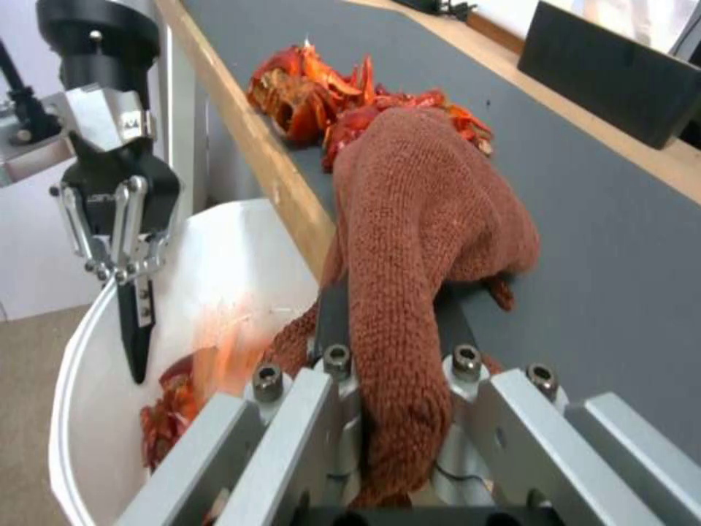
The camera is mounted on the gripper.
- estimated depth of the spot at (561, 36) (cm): 53.6
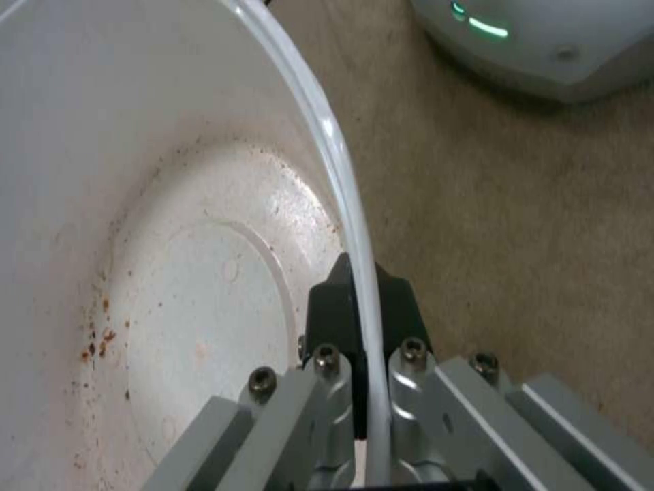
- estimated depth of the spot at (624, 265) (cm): 54.0
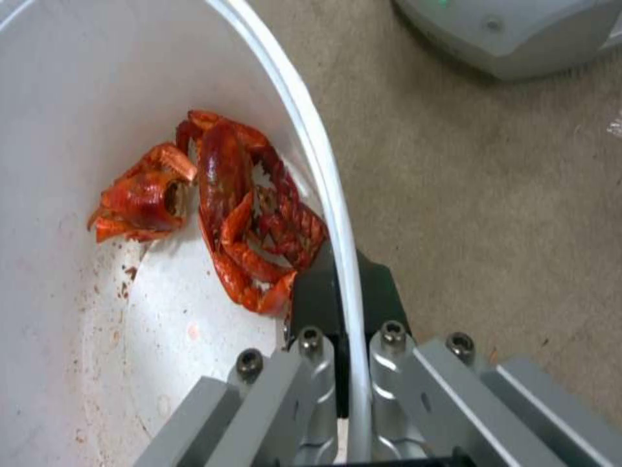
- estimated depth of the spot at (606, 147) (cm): 54.3
